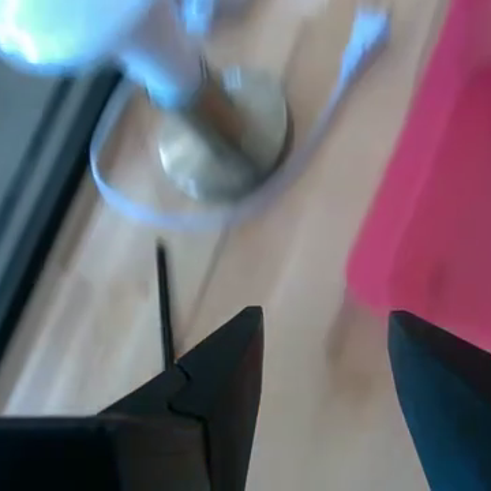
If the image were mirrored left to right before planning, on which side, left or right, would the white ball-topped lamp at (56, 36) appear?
right
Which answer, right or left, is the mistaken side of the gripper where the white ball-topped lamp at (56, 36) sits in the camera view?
right
